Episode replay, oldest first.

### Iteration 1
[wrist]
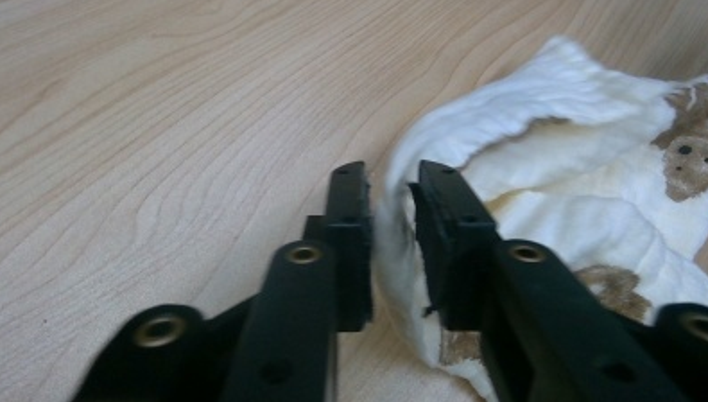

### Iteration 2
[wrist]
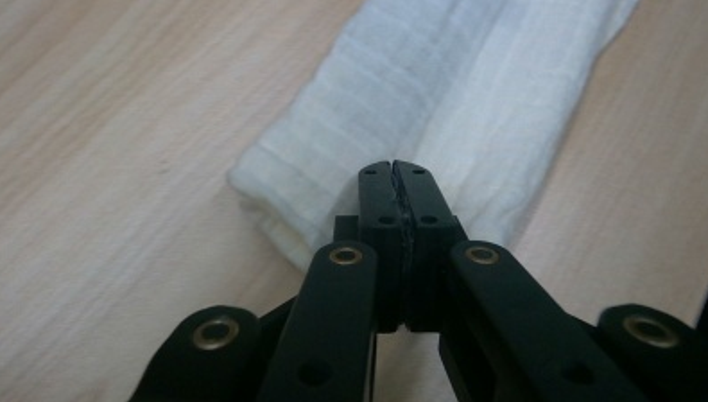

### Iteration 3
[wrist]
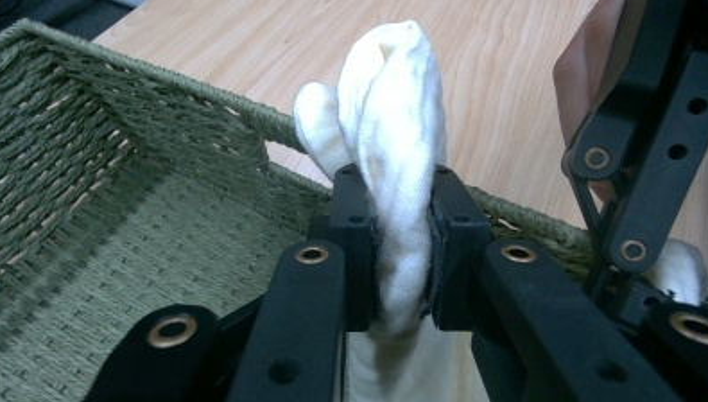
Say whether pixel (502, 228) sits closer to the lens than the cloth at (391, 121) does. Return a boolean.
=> False
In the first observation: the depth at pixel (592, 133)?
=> Around 16.5 cm
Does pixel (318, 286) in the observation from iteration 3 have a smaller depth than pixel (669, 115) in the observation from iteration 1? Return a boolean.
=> True
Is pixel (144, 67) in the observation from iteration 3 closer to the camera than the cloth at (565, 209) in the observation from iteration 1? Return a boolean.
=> False
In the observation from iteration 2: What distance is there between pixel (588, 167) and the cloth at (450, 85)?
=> Around 5.2 cm
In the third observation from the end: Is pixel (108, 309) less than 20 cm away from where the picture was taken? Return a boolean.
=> True
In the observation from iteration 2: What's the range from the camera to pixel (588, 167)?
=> Around 12.3 cm
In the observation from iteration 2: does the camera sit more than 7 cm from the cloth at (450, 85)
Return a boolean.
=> True
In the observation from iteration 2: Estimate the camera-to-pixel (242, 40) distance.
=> Around 13.0 cm
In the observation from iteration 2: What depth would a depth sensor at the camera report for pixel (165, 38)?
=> Around 12.9 cm
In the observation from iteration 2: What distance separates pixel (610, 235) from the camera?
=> Around 11.7 cm
